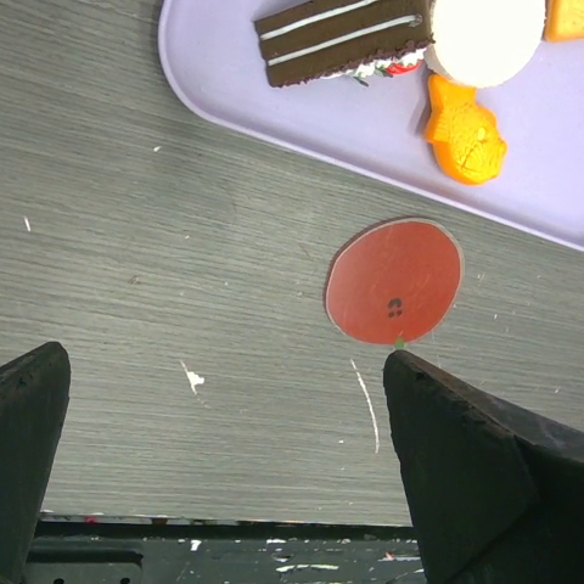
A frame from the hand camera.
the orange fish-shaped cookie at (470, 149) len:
2.4 inches.
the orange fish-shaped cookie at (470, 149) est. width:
1.4 inches.
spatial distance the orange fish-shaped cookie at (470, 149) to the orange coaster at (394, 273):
3.0 inches.
